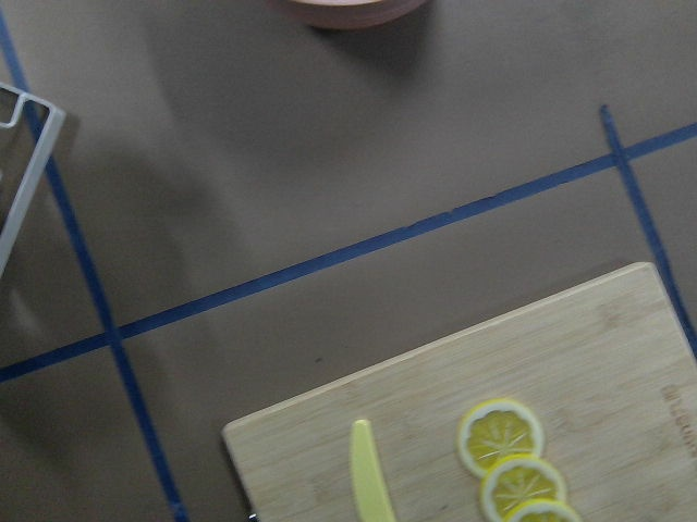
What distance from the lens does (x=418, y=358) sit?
352 millimetres

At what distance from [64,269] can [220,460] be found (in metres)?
0.18

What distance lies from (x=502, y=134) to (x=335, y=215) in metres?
0.14

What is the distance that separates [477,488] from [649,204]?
0.24m

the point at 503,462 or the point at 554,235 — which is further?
the point at 554,235

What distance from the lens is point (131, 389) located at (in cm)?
36.9

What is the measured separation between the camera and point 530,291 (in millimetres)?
366

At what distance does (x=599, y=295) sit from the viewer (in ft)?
1.15

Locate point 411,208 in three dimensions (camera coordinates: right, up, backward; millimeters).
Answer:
(45, 41, -371)

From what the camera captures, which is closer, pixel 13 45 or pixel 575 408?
pixel 575 408

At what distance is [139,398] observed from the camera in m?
0.37

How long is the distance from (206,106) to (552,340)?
0.30m

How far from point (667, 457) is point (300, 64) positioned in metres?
0.38

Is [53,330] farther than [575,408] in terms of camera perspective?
Yes

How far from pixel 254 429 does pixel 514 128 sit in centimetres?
28.5

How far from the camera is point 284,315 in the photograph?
1.211 ft

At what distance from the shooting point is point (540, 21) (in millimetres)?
372

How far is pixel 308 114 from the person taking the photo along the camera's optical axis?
374 millimetres

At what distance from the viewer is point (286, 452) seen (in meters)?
0.35

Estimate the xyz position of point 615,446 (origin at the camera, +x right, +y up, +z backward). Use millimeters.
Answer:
(182, -125, -346)

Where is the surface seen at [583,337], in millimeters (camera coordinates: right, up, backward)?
(161, -51, -349)
